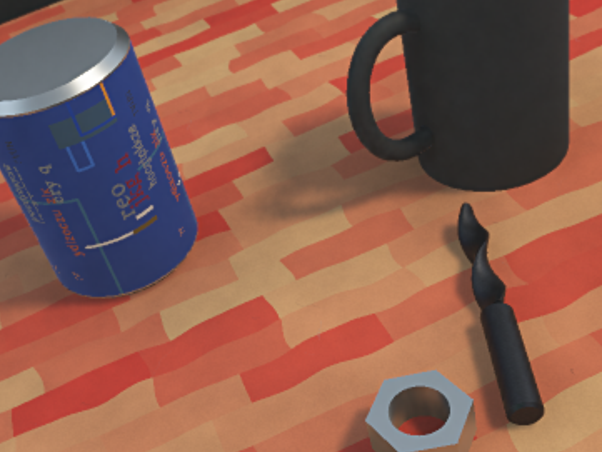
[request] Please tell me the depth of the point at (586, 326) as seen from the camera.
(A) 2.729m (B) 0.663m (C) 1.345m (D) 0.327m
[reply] D
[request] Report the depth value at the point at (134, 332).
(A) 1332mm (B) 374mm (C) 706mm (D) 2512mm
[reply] B
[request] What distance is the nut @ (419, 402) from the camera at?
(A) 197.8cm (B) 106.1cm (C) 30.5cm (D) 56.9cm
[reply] C
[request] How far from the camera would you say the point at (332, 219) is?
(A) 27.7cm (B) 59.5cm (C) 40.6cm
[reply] C
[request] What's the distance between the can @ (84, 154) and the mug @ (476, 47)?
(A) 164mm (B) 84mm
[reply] A
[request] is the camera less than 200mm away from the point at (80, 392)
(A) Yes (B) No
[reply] B
